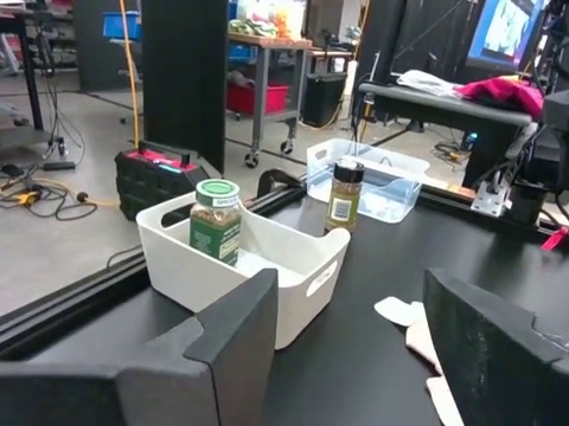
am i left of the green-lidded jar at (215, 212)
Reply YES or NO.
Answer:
NO
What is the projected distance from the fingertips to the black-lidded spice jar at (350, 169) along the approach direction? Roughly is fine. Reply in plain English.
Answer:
Approx. 43 cm.
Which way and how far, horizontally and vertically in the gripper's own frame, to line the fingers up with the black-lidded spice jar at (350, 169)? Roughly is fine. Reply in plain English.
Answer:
Move the gripper 3 cm right and 7 cm down.
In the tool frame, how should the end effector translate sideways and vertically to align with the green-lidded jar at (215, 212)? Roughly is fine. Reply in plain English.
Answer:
To center the green-lidded jar at (215, 212) on the tool axis, the gripper moves 12 cm left and 8 cm down.
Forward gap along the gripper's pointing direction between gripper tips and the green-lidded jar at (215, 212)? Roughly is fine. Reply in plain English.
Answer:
About 27 cm, forward only.
